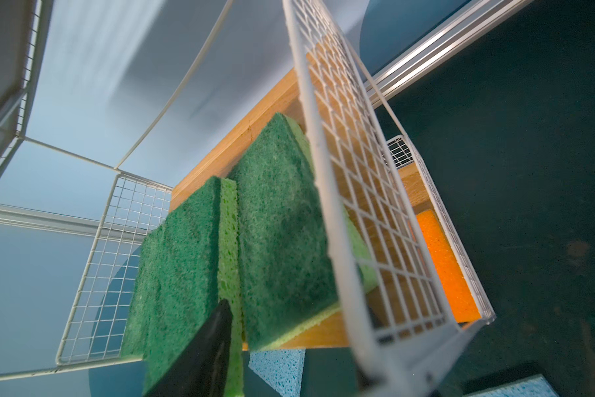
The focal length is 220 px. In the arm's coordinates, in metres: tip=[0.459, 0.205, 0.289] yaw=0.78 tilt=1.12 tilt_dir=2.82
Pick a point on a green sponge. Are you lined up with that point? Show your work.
Green sponge: at (188, 263)
Where the gripper would land if lowered straight down: (438, 312)
Error right in the picture ≈ -0.072 m
Error up in the picture ≈ 0.026 m
Picture right, in the arm's axes = (cos(yaw), sin(yaw)) = (cos(0.78), sin(0.78)) = (0.711, 0.703)
Picture up, in the arm's axes = (-sin(yaw), cos(yaw)) = (-0.703, 0.711)
Move = error right * picture right + error up * picture up = -0.072 * (0.711, 0.703) + 0.026 * (-0.703, 0.711) = (-0.069, -0.032) m
Goal = tip + move = (0.459, 0.205) + (-0.069, -0.032) = (0.390, 0.173) m
Distance to move = sqrt((-0.069)^2 + (-0.032)^2) = 0.076 m
Lined up (within 0.02 m)? 0.076 >= 0.02, so no
